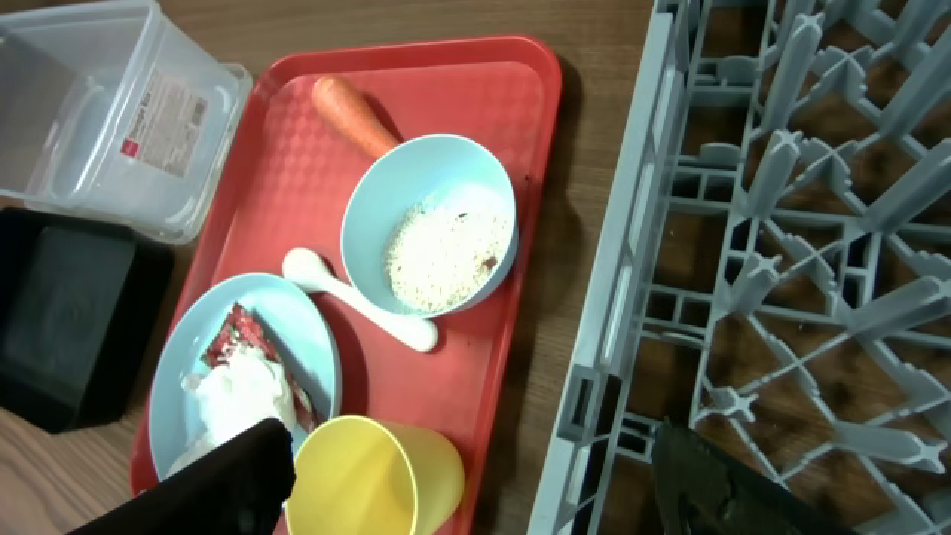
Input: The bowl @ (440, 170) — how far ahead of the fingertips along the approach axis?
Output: In the pointing direction, the distance still to close between the jaws and the bowl @ (440, 170) is 25.6 centimeters.
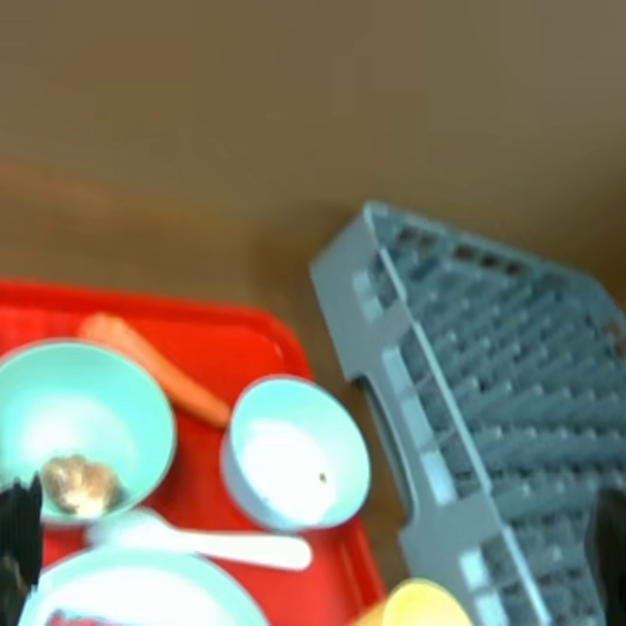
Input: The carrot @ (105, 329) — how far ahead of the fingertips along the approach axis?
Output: In the pointing direction, the distance still to close between the jaws and the carrot @ (105, 329) is 28.9 centimeters.
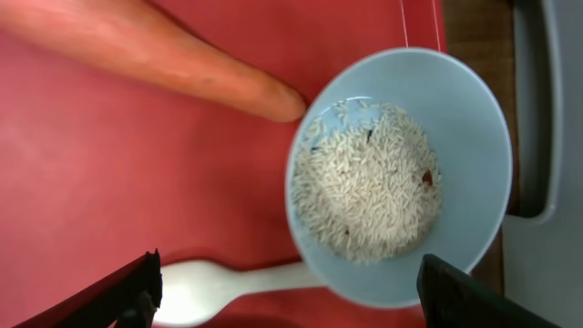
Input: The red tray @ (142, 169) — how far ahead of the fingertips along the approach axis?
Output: In the pointing direction, the distance still to close between the jaws and the red tray @ (142, 169) is 6.1 centimeters.
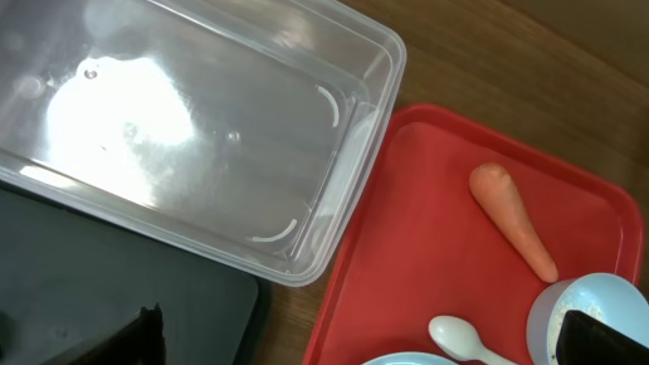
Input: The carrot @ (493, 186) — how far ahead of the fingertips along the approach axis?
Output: In the pointing direction, the distance still to close between the jaws and the carrot @ (493, 186) is 25.5 centimeters.
